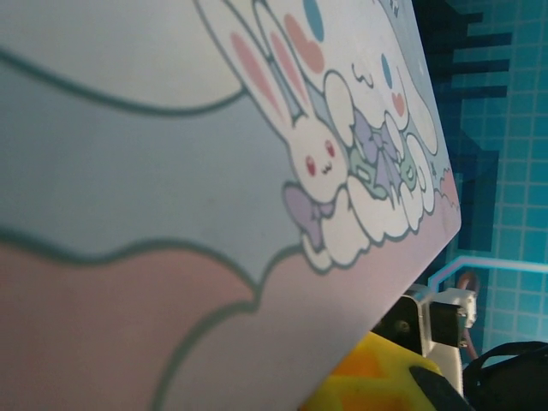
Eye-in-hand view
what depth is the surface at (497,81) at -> approximately 22.0 inches
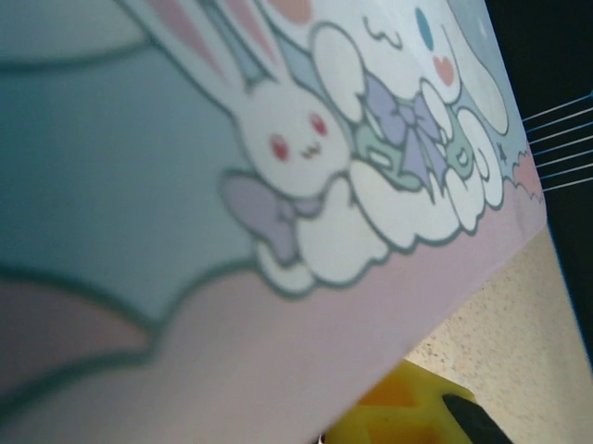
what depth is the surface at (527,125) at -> approximately 21.2 inches
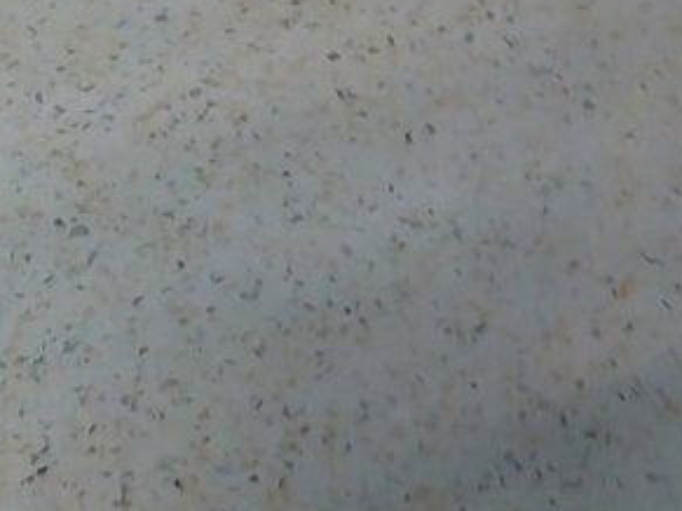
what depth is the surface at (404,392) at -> approximately 8.7 inches
